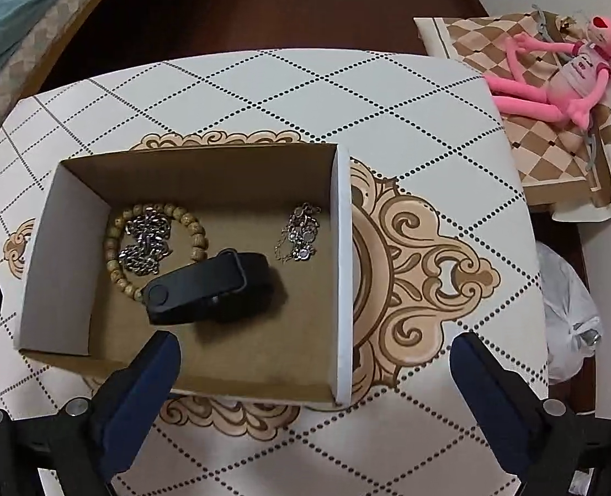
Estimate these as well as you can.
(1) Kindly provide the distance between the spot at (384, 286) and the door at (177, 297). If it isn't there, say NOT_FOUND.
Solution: NOT_FOUND
(2) Where in the image do you see the cardboard box, and how far from the camera (in cm)? If it isn't there, say NOT_FOUND.
Solution: (63, 245), 17.6 cm
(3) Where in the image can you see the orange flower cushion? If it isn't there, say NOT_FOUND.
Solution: NOT_FOUND
